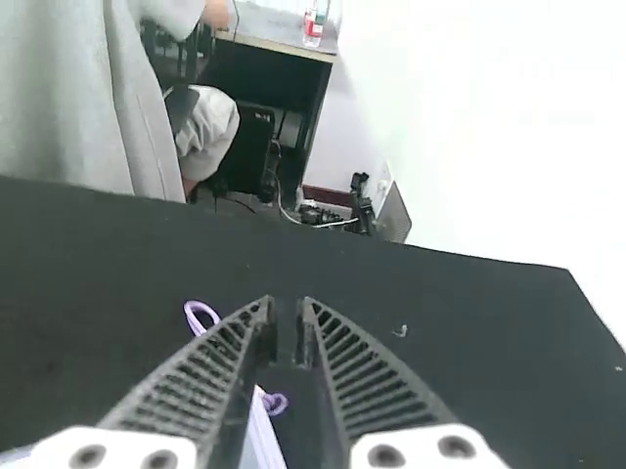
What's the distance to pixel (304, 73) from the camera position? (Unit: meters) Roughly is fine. Around 1.71 meters.
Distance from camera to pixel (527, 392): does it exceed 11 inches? yes
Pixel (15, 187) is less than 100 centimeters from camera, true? yes
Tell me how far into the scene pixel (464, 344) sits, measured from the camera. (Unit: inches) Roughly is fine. That's 19 inches.
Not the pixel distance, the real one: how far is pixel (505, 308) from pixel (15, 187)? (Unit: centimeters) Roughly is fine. roughly 60 centimeters
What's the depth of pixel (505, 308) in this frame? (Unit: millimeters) Its depth is about 531 millimeters.
